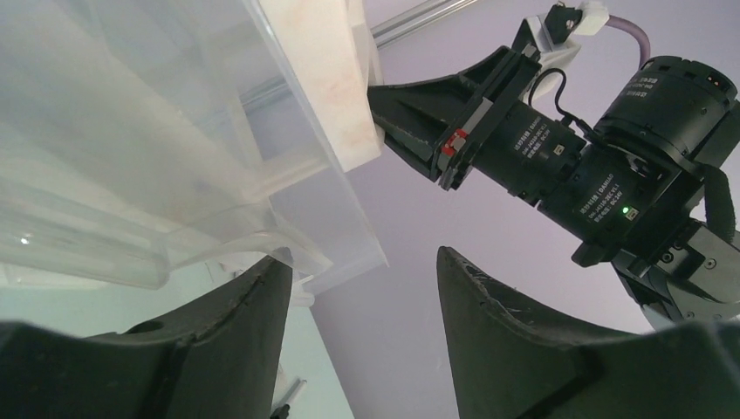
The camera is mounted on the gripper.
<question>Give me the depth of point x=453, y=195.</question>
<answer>68.1 centimeters.</answer>
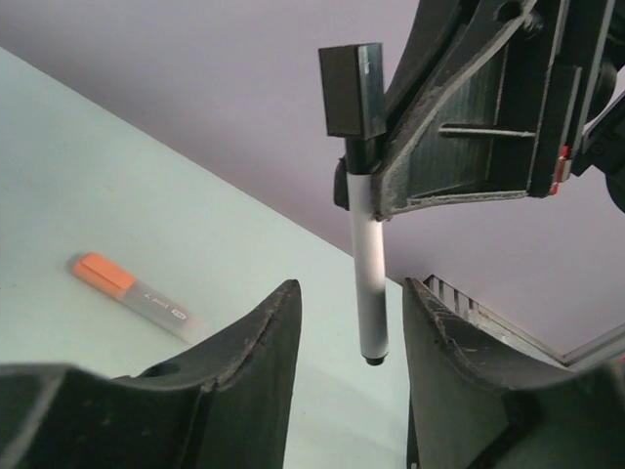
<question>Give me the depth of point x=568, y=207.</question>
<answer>50.9 centimeters.</answer>
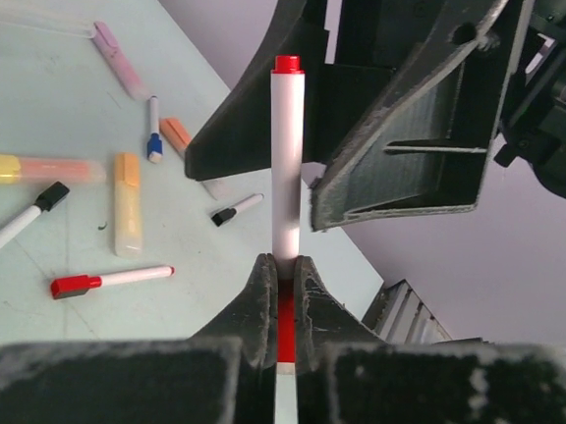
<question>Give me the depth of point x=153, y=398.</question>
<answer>3.1 centimeters.</answer>
